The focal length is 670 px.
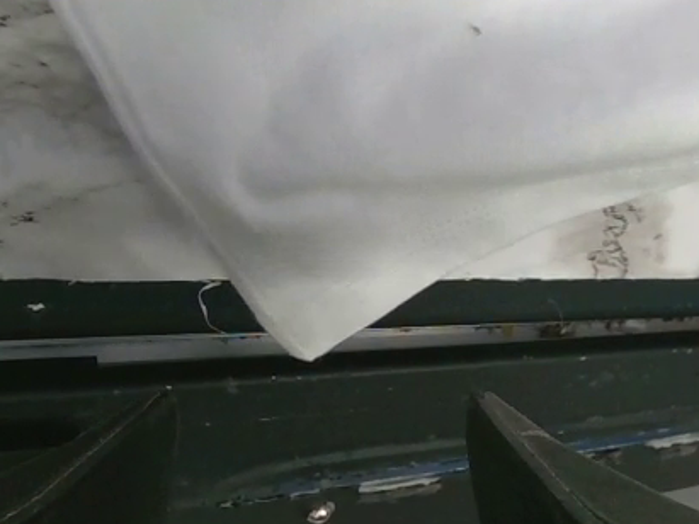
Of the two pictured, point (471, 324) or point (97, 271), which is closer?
point (97, 271)

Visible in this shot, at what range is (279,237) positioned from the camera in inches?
5.97

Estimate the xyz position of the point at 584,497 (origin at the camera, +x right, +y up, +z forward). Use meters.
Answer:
(0.031, -0.031, 0.085)

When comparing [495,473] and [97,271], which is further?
[97,271]

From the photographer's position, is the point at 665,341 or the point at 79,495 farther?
the point at 665,341

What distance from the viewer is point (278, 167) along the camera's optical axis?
0.456 ft

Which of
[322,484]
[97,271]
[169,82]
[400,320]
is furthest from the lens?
[322,484]

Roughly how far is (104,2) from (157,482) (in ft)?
0.29

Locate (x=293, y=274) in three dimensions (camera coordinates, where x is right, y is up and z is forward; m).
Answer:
(-0.013, -0.003, 0.161)

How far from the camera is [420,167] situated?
149 millimetres

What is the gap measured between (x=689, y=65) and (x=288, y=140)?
8.9 centimetres

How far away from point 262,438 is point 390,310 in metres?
0.07

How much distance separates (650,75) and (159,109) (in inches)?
4.04

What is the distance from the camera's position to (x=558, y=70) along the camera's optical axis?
145 mm

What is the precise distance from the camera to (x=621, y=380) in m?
0.26

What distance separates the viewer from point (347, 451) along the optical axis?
22.9 centimetres

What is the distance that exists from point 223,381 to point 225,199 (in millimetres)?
67

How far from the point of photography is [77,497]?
0.09 m

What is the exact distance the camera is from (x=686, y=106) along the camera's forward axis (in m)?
0.15

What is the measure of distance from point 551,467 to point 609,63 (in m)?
0.09

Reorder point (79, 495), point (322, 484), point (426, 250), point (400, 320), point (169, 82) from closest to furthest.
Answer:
point (79, 495)
point (169, 82)
point (426, 250)
point (400, 320)
point (322, 484)

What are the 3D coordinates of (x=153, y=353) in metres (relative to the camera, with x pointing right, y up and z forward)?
(-0.053, -0.025, 0.178)

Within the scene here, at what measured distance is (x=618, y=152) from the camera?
5.88 inches
